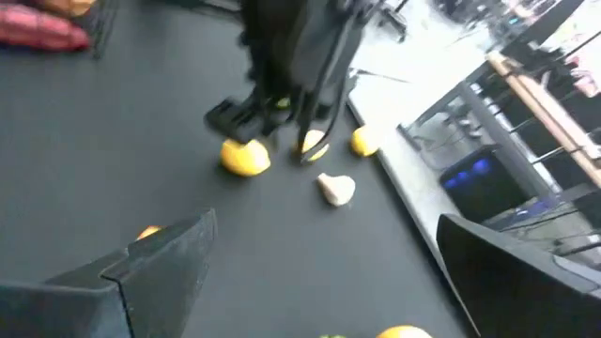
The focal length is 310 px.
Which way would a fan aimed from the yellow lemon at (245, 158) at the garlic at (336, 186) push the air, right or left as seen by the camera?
Right.

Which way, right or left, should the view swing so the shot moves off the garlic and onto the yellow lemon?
Left.

